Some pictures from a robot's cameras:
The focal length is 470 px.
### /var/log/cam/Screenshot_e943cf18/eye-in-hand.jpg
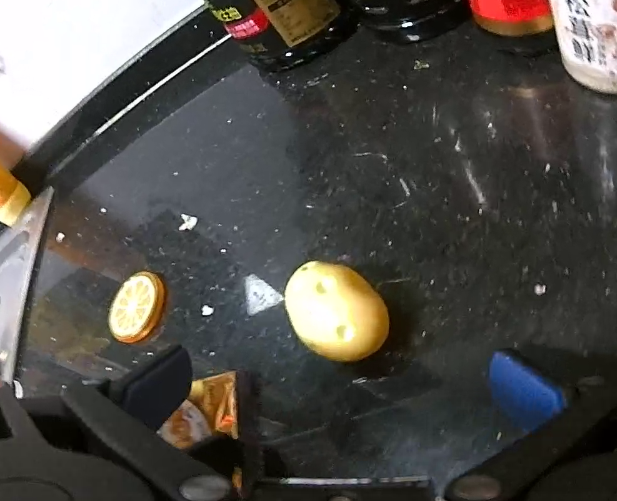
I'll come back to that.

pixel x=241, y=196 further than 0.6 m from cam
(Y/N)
N.
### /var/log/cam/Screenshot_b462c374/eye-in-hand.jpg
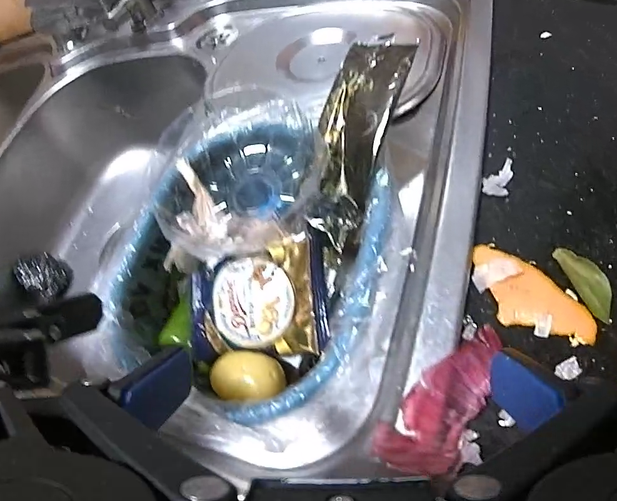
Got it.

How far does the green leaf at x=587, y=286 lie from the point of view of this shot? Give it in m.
0.193
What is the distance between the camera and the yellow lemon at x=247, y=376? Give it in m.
0.247
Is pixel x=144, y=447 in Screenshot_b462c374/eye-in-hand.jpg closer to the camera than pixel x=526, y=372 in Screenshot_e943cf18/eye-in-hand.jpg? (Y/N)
Y.
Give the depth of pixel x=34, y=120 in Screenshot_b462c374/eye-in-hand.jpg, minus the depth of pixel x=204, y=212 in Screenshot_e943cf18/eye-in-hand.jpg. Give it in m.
0.204
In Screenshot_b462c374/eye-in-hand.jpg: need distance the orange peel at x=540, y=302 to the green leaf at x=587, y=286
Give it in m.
0.026
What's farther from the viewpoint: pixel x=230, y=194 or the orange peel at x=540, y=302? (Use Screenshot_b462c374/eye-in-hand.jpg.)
pixel x=230, y=194
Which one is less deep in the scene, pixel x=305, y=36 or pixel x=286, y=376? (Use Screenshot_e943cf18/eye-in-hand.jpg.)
pixel x=286, y=376
